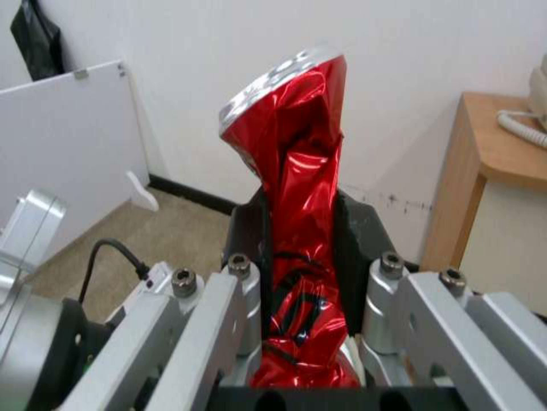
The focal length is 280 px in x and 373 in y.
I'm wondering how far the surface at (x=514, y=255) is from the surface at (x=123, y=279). 89.8 cm
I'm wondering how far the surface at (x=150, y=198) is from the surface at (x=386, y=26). 89.1 cm
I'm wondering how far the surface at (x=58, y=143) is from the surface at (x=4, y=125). 17.9 cm
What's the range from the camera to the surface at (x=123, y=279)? 82.3 cm
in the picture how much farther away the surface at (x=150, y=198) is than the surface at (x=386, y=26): 46.5 cm
